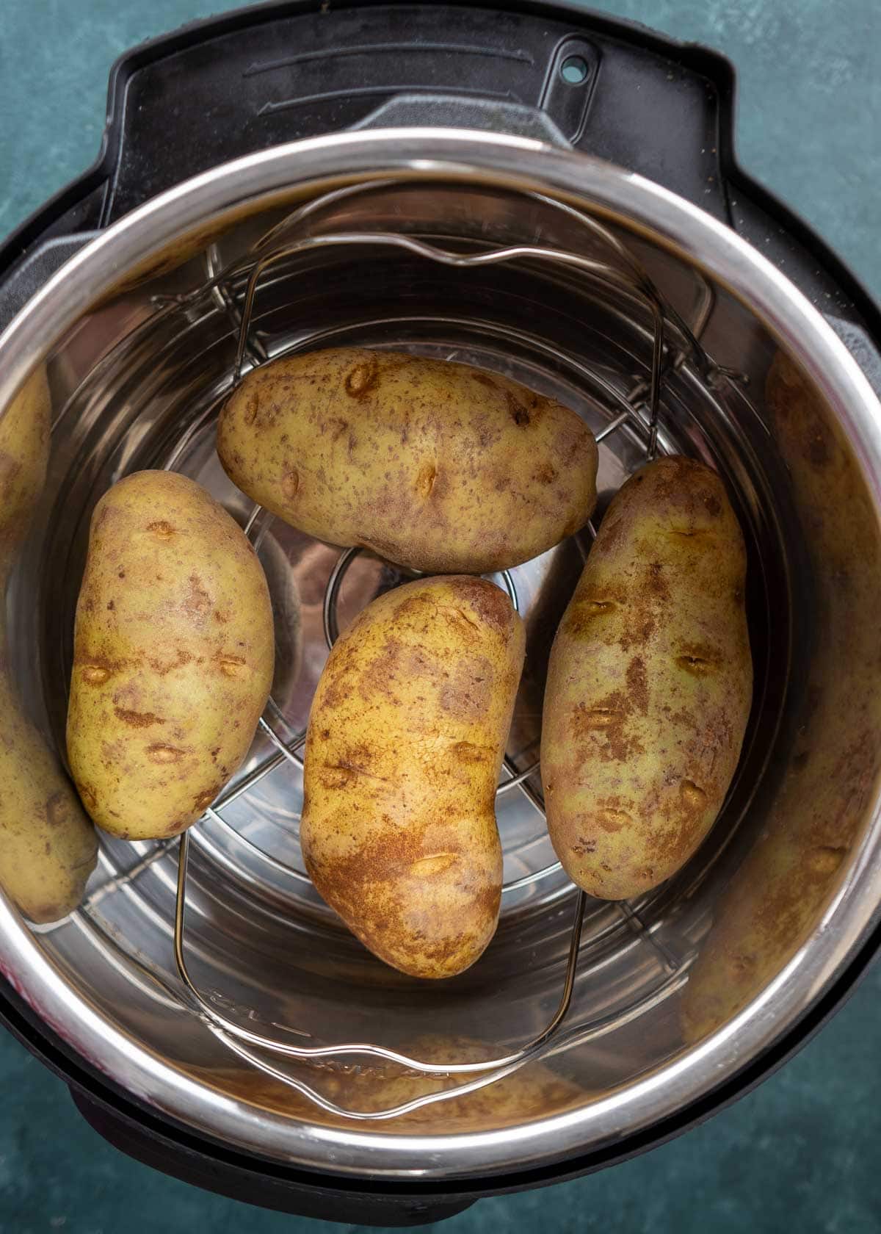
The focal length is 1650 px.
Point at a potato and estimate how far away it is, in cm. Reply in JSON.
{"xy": [649, 684], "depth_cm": 44.9}
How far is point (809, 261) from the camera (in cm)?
44.0
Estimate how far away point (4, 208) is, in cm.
56.3
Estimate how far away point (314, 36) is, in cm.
44.0
